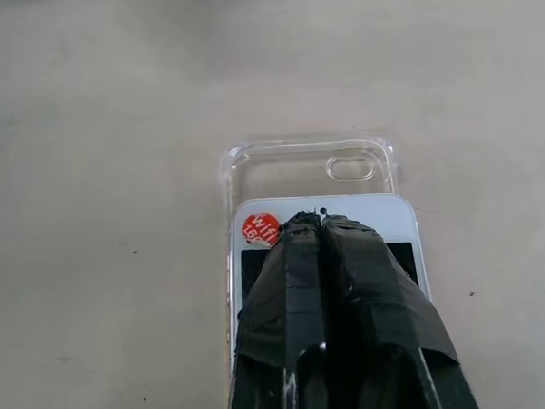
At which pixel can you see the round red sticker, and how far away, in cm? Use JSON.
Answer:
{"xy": [259, 228], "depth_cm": 10.9}

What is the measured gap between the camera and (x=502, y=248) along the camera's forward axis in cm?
12.2

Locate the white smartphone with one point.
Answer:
[375, 221]

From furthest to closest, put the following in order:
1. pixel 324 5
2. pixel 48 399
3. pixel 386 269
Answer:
pixel 324 5 → pixel 48 399 → pixel 386 269

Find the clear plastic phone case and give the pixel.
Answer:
[309,166]

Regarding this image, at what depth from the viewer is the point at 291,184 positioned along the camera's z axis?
13.2cm

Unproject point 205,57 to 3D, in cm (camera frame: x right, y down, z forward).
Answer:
(-2.7, -5.9, 15.0)

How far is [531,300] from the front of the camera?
0.380 ft

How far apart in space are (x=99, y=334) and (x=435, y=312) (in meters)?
0.10

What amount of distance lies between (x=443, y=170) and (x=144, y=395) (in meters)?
0.12

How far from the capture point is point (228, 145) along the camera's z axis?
0.14m

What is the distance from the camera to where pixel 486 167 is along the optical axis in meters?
0.13

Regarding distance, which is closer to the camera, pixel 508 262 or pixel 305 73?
pixel 508 262

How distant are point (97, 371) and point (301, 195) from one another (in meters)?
0.08

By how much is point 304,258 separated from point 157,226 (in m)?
0.07

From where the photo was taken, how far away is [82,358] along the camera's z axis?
0.368ft

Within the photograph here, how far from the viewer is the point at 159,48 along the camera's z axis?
0.15 meters

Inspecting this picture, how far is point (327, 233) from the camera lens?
3.24 inches

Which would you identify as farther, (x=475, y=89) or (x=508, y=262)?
(x=475, y=89)

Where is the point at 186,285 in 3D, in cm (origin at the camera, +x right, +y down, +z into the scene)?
(-2.7, 2.6, 12.0)
